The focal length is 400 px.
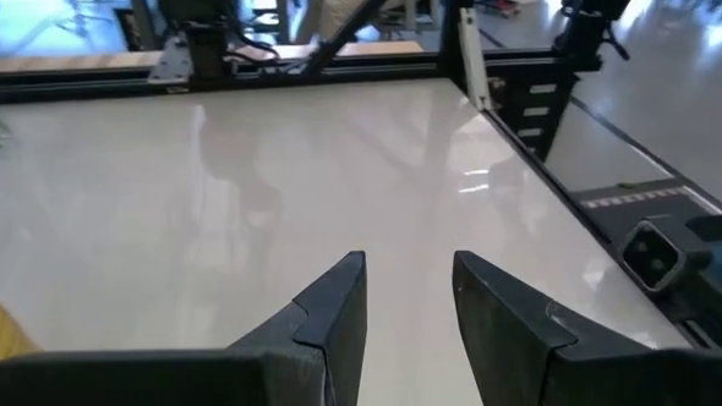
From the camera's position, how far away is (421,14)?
7.913 feet

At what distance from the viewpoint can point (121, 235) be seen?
356 mm

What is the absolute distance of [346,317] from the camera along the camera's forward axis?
7.3cm

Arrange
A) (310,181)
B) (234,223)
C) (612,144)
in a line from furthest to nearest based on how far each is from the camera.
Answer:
(612,144), (310,181), (234,223)

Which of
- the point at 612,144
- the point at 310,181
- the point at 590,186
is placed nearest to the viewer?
the point at 310,181

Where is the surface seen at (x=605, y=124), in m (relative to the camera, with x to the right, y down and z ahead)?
(1.456, -0.471, 2.300)

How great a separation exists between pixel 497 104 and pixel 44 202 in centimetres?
65.2

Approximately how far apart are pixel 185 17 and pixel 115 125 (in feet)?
0.528

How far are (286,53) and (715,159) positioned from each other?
2.374 m

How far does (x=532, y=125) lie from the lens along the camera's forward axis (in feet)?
2.396

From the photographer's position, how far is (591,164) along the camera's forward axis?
195.8cm

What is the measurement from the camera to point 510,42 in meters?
3.202

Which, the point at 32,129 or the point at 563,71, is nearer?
the point at 32,129

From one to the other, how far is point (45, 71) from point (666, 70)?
373.4 centimetres

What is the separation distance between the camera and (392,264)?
1.106 ft

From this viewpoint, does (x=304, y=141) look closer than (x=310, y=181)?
No

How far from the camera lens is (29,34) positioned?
2.860 m

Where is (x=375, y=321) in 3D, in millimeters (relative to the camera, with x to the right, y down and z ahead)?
(11, 88, 295)

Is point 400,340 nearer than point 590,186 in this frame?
Yes

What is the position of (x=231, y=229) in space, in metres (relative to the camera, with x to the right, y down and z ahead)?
(-0.118, 0.024, 0.366)

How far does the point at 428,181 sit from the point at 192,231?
239 mm

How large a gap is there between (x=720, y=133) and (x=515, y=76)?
237.1cm

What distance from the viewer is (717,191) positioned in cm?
176.4
